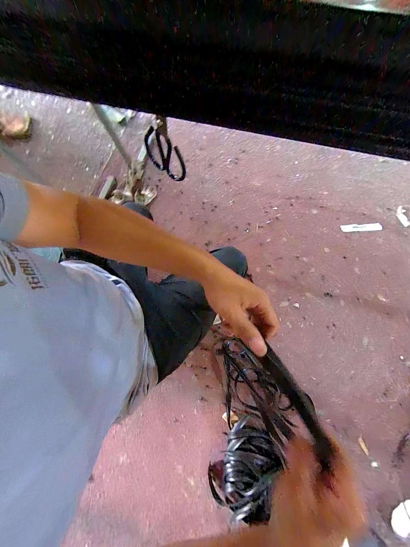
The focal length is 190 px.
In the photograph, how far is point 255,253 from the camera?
109.9cm

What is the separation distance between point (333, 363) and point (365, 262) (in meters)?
0.593

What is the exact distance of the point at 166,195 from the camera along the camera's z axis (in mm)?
1262

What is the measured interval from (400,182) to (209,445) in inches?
72.15

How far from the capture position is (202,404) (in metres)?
0.941

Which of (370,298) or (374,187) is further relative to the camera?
(374,187)

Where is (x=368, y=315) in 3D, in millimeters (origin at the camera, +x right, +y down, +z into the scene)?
(871, 223, 1009)

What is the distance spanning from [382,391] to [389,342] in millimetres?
242

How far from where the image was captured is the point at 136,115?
4.282 ft

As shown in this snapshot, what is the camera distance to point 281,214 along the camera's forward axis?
3.781 ft

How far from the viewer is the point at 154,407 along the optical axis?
3.105 feet

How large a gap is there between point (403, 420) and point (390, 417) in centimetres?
5.9

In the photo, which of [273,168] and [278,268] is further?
[273,168]

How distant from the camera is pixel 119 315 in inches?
13.35

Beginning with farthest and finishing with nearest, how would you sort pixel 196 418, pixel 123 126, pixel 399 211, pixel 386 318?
pixel 123 126, pixel 399 211, pixel 386 318, pixel 196 418

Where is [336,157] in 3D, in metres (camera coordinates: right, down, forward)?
(0.874, -0.774, 1.262)

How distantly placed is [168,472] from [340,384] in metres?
0.927

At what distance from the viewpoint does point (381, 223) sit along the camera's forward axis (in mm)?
1129

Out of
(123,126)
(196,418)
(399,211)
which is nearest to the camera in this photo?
(196,418)

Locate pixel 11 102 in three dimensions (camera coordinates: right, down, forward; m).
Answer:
(-1.492, -1.322, 1.463)

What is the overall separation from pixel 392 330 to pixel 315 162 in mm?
1090

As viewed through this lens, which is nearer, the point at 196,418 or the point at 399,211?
the point at 196,418

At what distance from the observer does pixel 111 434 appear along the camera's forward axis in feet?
3.050
